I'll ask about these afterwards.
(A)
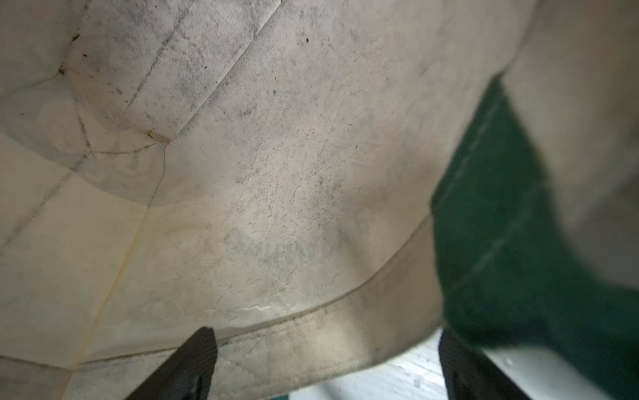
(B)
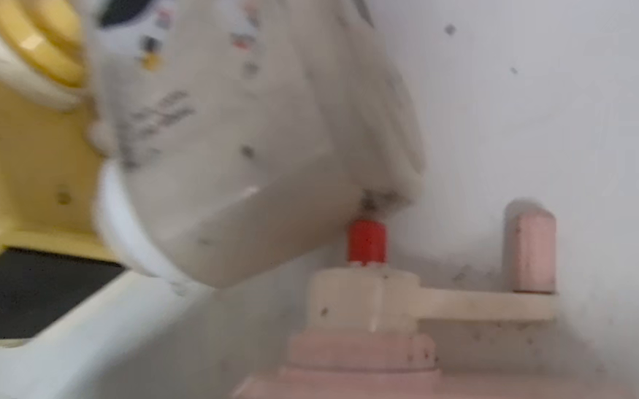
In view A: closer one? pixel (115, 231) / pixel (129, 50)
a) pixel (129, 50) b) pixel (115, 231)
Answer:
b
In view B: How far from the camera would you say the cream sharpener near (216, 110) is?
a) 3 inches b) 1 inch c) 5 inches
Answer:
c
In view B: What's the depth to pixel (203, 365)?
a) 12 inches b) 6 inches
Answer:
b
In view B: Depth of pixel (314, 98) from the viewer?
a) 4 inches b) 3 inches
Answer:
a
